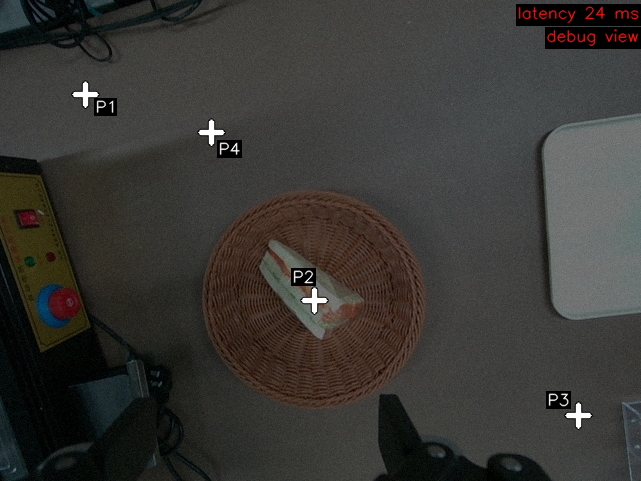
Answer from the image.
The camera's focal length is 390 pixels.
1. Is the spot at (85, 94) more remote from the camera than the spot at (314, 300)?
yes
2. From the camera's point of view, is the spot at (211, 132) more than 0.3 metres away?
yes
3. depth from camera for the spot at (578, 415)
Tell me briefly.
In this image, the depth of the spot at (578, 415) is roughly 0.560 metres.
